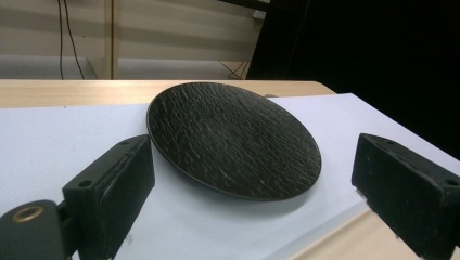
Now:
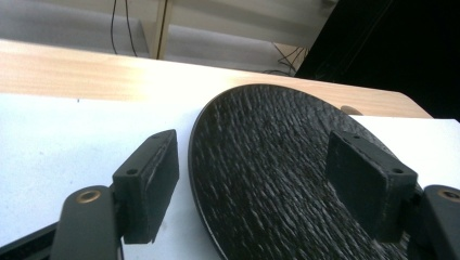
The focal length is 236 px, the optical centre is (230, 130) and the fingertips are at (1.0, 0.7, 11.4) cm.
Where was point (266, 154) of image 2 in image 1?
[201, 123]
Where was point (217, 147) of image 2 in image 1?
[165, 120]
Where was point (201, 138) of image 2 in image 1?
[154, 115]
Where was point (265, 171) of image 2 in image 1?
[200, 132]
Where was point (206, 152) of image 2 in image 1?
[158, 122]
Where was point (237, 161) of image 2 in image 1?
[180, 127]
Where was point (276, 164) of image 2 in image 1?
[208, 128]
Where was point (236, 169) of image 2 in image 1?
[180, 131]
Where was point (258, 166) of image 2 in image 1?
[196, 129]
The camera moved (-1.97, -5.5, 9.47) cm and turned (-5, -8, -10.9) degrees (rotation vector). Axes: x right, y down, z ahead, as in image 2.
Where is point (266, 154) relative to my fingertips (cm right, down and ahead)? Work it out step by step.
In image 1: (201, 123)
Lens distortion: small
Corrected for the turn = (201, 123) rotated by (5, 8, 10.9) degrees = (238, 100)
Disparity in y = 100 − 154 = -54 px
Pixels from centre = 100 − 130 = -30 px
Depth = (focal length × move down − pixels from centre × move ahead) ÷ disparity = (236 × (-5.5) − (-30) × 9.47) ÷ (-54) = (-1298 − (-284.1)) ÷ (-54) = -1013.9 ÷ (-54) = 18.8 cm
Right of the camera = (x − centre x) × depth ÷ focal length = (266 − 230) × 18.8 ÷ 236 = 2.9 cm
Down from the camera = (y − centre y) × depth ÷ focal length = (154 − 130) × 18.8 ÷ 236 = 1.9 cm
Offset = (right, down, depth) − fingertips = (2.9, 1.9, 18.8) − (1.0, 0.7, 11.4) = (1.9, 1.2, 7.4) cm
If I closed now, would that point be between the fingertips? no
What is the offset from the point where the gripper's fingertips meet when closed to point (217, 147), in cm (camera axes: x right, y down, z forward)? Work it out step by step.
In image 1: (165, 120)
Lens distortion: small
Corrected for the turn = (165, 120) rotated by (5, 8, 10.9) degrees = (204, 91)
Disparity in y = 91 − 147 = -56 px
Pixels from centre = 91 − 130 = -39 px
Depth = (focal length × move down − pixels from centre × move ahead) ÷ disparity = (236 × (-5.5) − (-39) × 9.47) ÷ (-56) = (-1298 − (-369.33)) ÷ (-56) = -928.67 ÷ (-56) = 16.6 cm
Right of the camera = (x − centre x) × depth ÷ focal length = (217 − 230) × 16.6 ÷ 236 = -0.9 cm
Down from the camera = (y − centre y) × depth ÷ focal length = (147 − 130) × 16.6 ÷ 236 = 1.2 cm
Offset = (right, down, depth) − fingertips = (-0.9, 1.2, 16.6) − (1.0, 0.7, 11.4) = (-1.9, 0.5, 5.2) cm
If I closed now, would that point be between the fingertips? no
